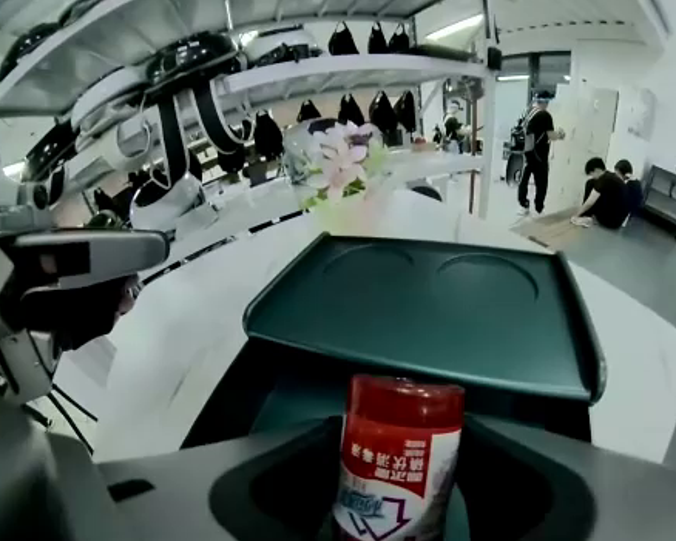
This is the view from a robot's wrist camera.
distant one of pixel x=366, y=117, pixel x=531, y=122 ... Pixel x=531, y=122.
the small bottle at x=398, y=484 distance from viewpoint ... 2.1 in.
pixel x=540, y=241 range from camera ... 66.0 in.
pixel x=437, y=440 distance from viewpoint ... 2.2 in.
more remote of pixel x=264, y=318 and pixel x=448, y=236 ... Pixel x=448, y=236.
